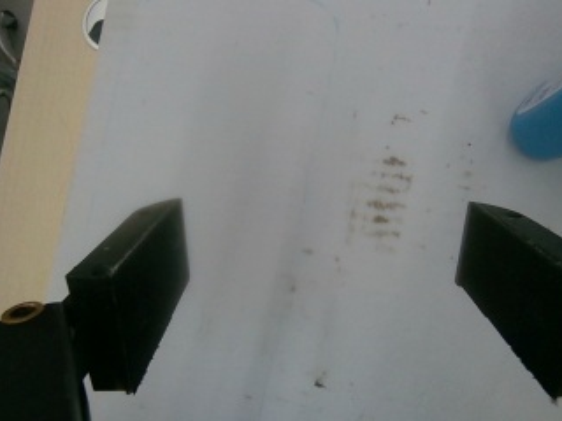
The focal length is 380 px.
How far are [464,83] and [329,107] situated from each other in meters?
0.10

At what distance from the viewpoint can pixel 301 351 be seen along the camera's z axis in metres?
0.29

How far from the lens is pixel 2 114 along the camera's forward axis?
1.13 meters

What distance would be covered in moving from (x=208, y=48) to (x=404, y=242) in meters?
0.22

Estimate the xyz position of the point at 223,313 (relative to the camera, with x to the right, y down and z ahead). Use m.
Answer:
(-0.045, 0.082, 0.305)

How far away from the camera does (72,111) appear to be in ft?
1.15

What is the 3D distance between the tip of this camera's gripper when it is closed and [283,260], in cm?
18.8

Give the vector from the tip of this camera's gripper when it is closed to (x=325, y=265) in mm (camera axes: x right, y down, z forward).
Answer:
(24, 35, 180)

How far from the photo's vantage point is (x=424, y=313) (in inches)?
11.09

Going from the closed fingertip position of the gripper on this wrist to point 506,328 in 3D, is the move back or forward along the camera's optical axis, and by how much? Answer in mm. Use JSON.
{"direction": "back", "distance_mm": 28}

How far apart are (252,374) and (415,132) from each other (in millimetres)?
226

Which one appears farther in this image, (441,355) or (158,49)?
(158,49)

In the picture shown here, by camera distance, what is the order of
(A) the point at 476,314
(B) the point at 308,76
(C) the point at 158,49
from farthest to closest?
(C) the point at 158,49 > (B) the point at 308,76 > (A) the point at 476,314

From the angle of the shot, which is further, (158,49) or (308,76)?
(158,49)

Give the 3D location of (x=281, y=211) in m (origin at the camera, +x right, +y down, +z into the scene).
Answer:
(0.001, 0.001, 0.301)

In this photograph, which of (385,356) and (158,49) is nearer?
(385,356)

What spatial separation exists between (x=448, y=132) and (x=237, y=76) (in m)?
0.17

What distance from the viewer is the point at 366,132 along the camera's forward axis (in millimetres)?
293

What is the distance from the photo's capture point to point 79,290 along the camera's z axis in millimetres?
67

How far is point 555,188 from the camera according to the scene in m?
0.27

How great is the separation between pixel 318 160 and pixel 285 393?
0.18 m

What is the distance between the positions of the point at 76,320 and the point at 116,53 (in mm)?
319

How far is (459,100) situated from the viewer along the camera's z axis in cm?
28.4

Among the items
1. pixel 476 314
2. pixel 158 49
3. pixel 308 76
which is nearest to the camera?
pixel 476 314

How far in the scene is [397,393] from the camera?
0.28m

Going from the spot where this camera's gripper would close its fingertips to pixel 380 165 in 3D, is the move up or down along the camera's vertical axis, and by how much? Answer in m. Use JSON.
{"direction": "up", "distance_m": 0.042}

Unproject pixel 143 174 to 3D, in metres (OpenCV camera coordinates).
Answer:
(-0.115, -0.030, 0.320)
